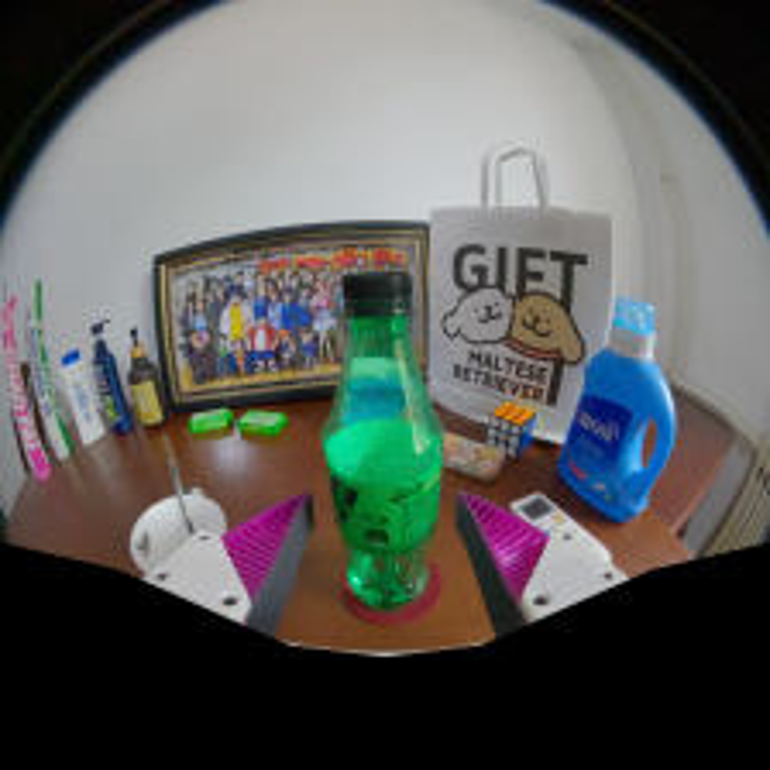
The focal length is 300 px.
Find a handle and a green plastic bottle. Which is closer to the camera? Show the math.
Handle: at (537, 163), depth ≈ 29.7 cm
Green plastic bottle: at (383, 438), depth ≈ 13.7 cm
Comparison: 13.7 < 29.7
Closer: green plastic bottle
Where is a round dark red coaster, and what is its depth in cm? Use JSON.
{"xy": [427, 603], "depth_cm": 20.3}
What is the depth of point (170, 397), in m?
0.529
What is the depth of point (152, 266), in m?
0.455
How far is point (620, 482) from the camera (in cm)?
24.2
